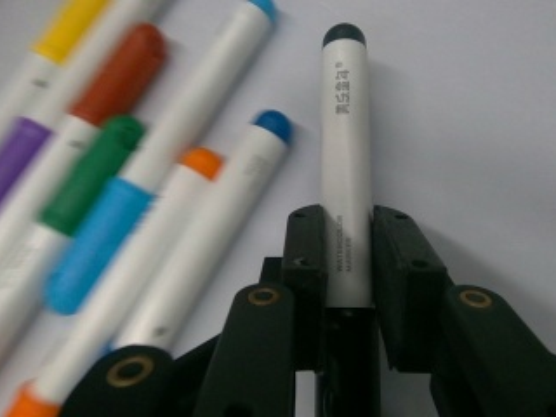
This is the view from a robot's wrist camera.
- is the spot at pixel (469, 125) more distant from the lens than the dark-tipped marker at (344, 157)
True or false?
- True
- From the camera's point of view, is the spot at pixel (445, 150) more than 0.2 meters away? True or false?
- False
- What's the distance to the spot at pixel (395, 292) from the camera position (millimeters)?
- Approx. 73 millimeters
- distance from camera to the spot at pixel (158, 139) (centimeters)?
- Approx. 14 centimeters
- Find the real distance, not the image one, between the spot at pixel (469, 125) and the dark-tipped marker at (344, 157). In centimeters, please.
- Approx. 6 centimeters
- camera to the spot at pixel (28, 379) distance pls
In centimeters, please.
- Approx. 13 centimeters
